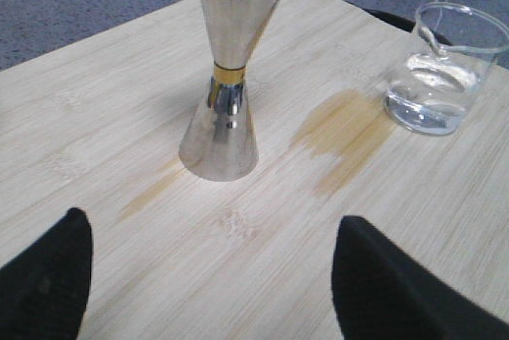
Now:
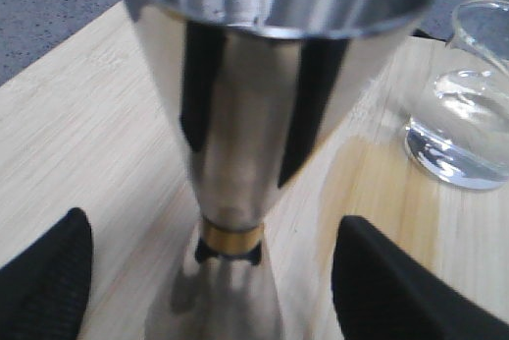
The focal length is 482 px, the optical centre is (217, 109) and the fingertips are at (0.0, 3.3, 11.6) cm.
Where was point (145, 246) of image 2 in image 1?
[191, 111]
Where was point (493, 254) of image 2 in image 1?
[413, 165]
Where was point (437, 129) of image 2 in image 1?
[407, 90]
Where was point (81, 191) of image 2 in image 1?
[165, 78]
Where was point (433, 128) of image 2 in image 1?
[404, 89]
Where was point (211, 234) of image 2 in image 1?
[217, 71]
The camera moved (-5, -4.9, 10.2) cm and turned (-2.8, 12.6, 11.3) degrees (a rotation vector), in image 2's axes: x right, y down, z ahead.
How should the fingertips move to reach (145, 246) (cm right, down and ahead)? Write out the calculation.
Match in image 1: (191, 111)
Lens distortion: small
Corrected for the turn = (191, 111) rotated by (2.8, -12.6, -11.3) degrees = (81, 103)
Parallax in y = 103 - 246 = -143 px
Pixels from centre = 103 - 109 = -6 px
Depth = (focal length · move down - pixels from centre · move ahead) / parallax = (482 · (-4.9) - (-6) · 10.2) / (-143) = (-2361.8 - (-61.2)) / (-143) = -2300.6 / (-143) = 16.1 cm
Right of the camera = (x - centre x) · depth / focal length = (145 - 217) · 16.1 / 482 = -2.4 cm
Down from the camera = (y - centre y) · depth / focal length = (246 - 109) · 16.1 / 482 = 4.6 cm
Offset = (right, down, depth) - fingertips = (-2.4, 4.6, 16.1) - (0.0, 3.3, 11.6) = (-2.4, 1.3, 4.5) cm
Between the fingers? no
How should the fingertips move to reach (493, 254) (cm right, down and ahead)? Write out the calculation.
Match in image 1: (413, 165)
Lens distortion: small
Corrected for the turn = (413, 165) rotated by (2.8, -12.6, -11.3) degrees = (302, 112)
Parallax in x = 302 - 493 = -191 px
Pixels from centre = 302 - 217 = 85 px
Depth = (focal length · move right - pixels from centre · move ahead) / parallax = (482 · (-5) - 85 · 10.2) / (-191) = (-2410 - 867) / (-191) = -3277 / (-191) = 17.2 cm
Right of the camera ≈ 9.7 cm
Down from the camera ≈ 5.1 cm
Offset = (right, down, depth) - fingertips = (9.7, 5.1, 17.2) - (0.0, 3.3, 11.6) = (9.7, 1.8, 5.6) cm
Between the fingers? no
